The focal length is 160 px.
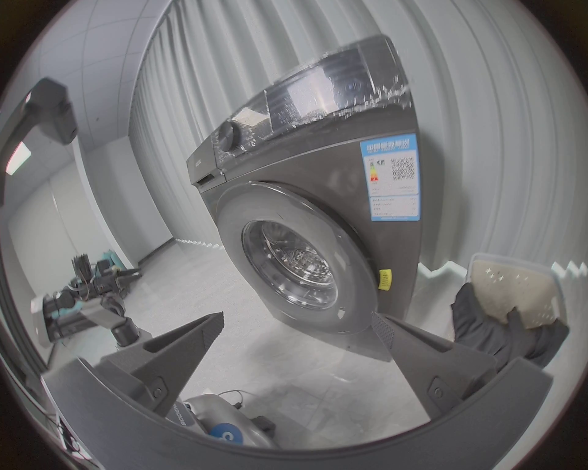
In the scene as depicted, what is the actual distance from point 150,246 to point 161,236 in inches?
13.11

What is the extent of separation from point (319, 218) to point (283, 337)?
2.378 ft

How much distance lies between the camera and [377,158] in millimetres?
171

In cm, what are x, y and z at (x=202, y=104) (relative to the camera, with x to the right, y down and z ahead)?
(-68.8, -98.7, 88.6)

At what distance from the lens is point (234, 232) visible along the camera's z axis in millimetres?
436

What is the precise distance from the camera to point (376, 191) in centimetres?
19.4

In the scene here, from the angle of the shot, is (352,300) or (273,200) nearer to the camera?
(273,200)

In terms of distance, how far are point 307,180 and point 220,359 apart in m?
0.944

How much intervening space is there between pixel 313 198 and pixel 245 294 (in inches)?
40.42

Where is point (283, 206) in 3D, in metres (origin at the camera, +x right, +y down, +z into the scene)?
(-0.016, -0.045, 0.251)

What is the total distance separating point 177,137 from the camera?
47.37 inches

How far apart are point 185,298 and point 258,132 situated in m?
1.543

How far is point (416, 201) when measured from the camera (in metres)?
0.169

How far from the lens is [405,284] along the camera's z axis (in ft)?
0.791

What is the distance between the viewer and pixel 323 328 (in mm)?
426

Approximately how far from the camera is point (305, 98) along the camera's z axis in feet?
0.556

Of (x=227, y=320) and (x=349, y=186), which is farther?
(x=227, y=320)

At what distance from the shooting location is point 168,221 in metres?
2.783

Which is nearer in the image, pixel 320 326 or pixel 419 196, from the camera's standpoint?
pixel 419 196

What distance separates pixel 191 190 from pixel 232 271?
103.2 cm

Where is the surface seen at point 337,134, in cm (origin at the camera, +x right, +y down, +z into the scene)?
(5.6, -12.7, 17.9)

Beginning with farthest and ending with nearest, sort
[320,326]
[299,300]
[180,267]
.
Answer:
[180,267]
[299,300]
[320,326]

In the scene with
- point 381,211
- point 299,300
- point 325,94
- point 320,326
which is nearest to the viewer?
point 325,94
